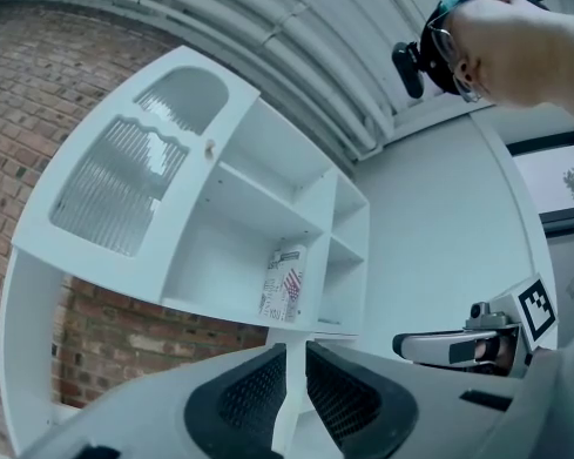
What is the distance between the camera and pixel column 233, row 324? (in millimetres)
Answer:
Maybe 591 millimetres.
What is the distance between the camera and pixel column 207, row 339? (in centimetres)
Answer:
It's about 51.7 centimetres away.
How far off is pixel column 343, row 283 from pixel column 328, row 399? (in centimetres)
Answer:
Just about 73.1 centimetres.
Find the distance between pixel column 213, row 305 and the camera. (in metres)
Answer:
Around 0.512 metres.
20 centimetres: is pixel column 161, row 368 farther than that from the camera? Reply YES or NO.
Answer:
YES
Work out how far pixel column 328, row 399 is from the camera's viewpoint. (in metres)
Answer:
I'd estimate 0.064 metres.
